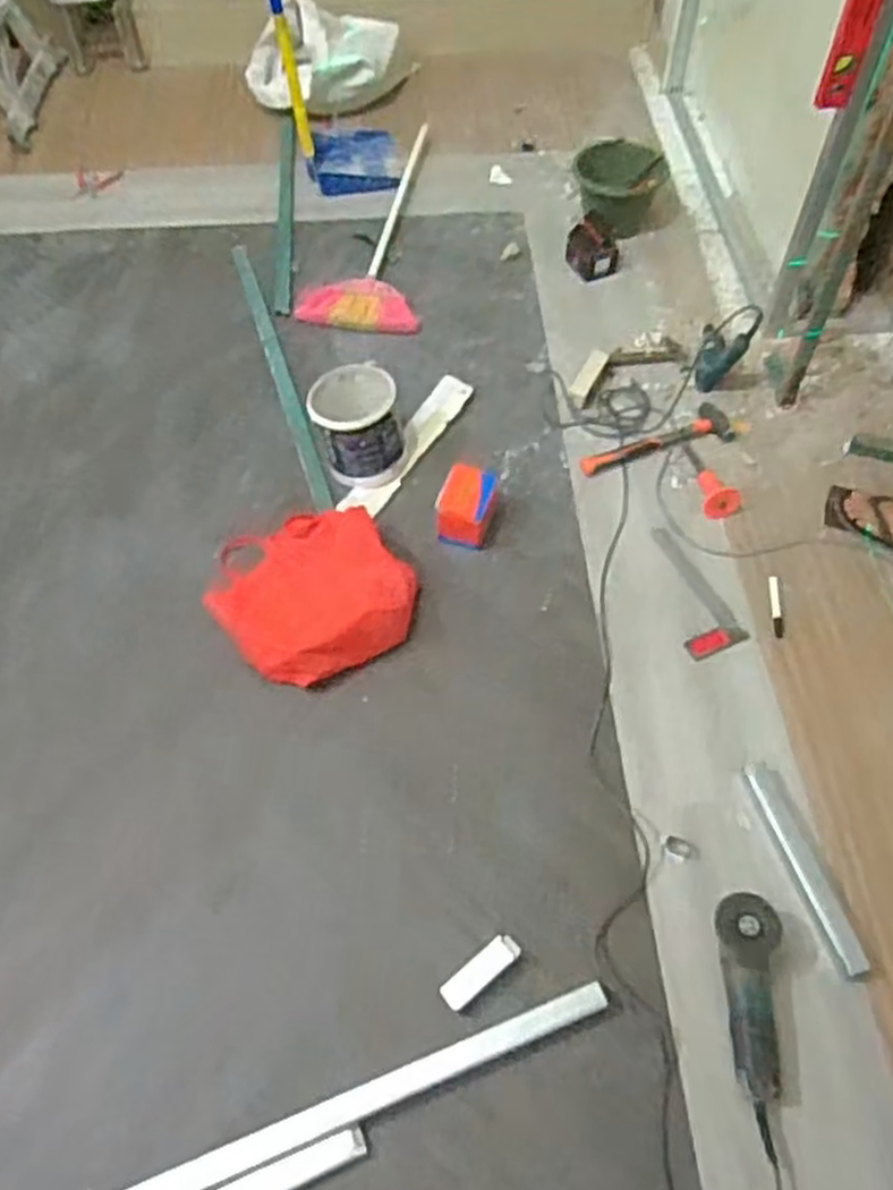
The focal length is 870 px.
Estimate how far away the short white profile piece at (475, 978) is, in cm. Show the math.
Edge pixels: (445, 1004), (514, 940)
Actual span ≈ 14.4 cm
Span in the image = √((514 − 445)² + (1004 − 940)²) = 94 px
Depth = focal length × actual span ÷ span in the image = 870 × 14.4 ÷ 94 = 133.3 cm
